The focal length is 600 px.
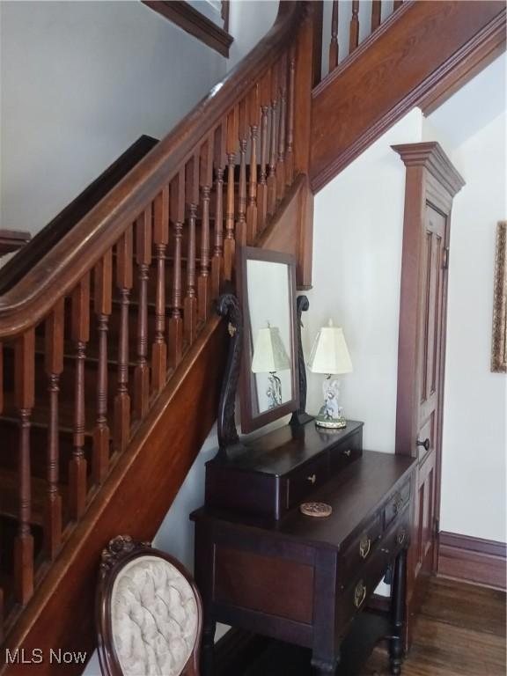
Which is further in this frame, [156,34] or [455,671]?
[156,34]

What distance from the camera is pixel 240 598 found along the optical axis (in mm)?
1957

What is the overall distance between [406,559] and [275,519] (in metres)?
1.00

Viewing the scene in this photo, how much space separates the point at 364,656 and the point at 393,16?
2734 mm

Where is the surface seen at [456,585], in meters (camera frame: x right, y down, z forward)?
(1.16, 1.41, 3.45)

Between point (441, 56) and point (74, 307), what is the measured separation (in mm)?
1996

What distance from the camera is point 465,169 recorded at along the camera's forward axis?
3461mm

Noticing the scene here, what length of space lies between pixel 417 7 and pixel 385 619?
273 centimetres

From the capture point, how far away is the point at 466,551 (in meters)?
3.54

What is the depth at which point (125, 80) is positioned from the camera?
3213 millimetres

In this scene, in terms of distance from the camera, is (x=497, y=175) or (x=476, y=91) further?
(x=497, y=175)

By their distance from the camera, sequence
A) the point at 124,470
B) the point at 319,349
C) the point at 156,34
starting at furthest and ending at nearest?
the point at 156,34 → the point at 319,349 → the point at 124,470

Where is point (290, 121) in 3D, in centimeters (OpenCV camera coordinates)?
(17, -100, 278)

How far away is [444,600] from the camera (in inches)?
129

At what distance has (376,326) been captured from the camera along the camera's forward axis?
9.16 feet

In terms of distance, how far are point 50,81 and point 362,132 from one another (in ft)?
4.75

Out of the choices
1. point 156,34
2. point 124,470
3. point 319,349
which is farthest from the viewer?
point 156,34

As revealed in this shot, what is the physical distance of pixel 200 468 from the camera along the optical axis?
7.34ft

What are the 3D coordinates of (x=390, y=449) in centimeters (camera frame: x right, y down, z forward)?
(63, 51, 277)

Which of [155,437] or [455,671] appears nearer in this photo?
[155,437]

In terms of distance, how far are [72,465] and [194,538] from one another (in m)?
0.63

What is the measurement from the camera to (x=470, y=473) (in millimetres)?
3555

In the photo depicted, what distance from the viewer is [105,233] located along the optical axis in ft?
5.43
